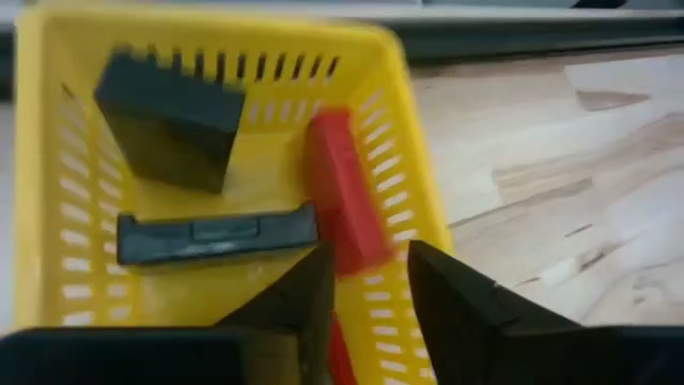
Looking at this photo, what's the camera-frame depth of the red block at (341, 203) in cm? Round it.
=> 13 cm.
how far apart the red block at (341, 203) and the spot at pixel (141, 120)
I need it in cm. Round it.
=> 7 cm.
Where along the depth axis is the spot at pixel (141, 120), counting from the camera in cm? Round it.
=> 9 cm.
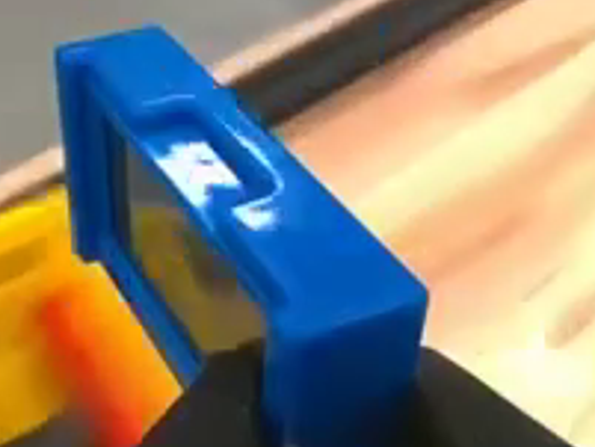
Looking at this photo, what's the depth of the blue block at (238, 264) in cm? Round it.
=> 9 cm.
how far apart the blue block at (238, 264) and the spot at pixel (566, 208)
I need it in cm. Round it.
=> 35 cm.
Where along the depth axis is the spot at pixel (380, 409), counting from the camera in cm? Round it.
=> 9 cm.
